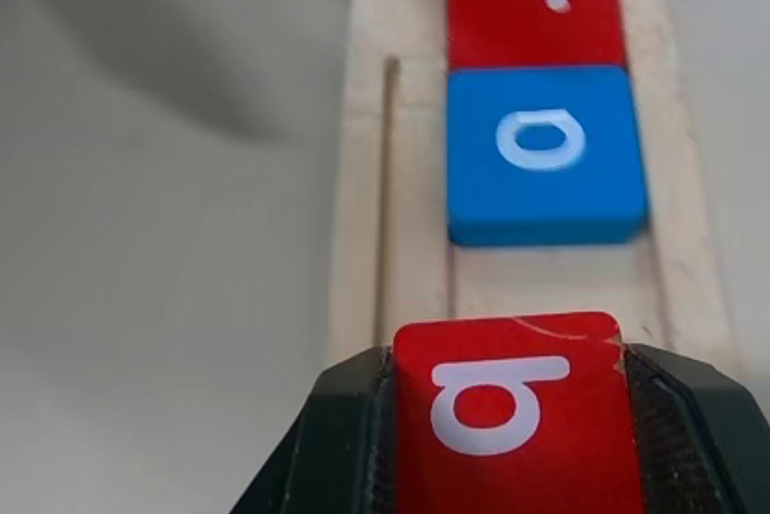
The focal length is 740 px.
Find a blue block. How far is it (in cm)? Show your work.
Pixel: (544, 143)
Edges: (448, 159), (641, 153)
Apparent span = sqrt((641 - 448)**2 + (159 - 153)**2) = 193 px
Real span ~ 3.0 cm
Distance = focal length * real span / apparent span = 740 * 3.0 / 193 = 11.5 cm
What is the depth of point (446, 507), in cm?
8.8
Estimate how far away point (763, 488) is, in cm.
6.5
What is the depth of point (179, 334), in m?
0.117
